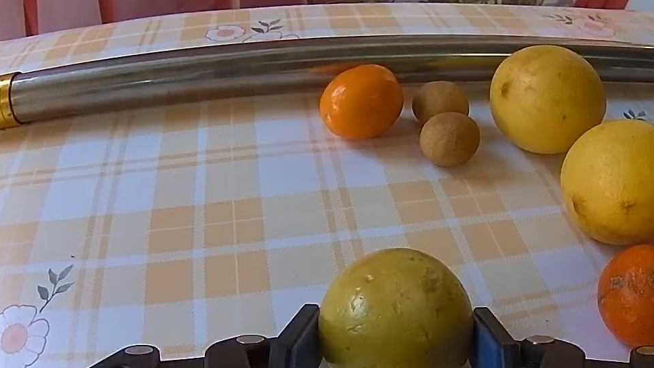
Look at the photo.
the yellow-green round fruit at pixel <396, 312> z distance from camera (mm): 128
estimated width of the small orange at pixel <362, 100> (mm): 41
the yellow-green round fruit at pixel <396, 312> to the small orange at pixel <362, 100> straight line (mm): 127
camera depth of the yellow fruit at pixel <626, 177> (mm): 185
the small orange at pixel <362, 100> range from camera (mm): 231
